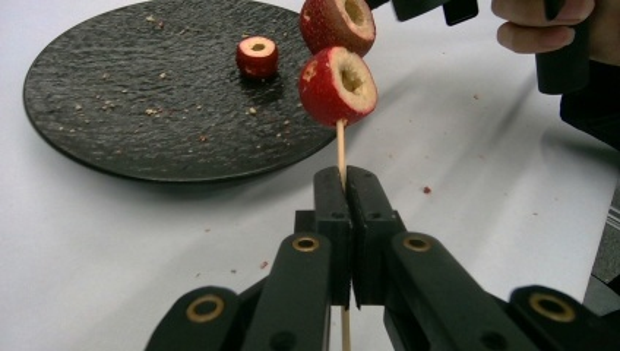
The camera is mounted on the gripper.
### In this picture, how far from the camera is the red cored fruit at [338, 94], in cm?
9.2 centimetres

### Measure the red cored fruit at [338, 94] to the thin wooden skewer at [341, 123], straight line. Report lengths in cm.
1.1 centimetres

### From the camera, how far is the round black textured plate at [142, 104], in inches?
7.8 inches

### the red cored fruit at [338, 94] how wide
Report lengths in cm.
2.4 centimetres

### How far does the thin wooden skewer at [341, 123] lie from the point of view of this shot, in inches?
3.9 inches

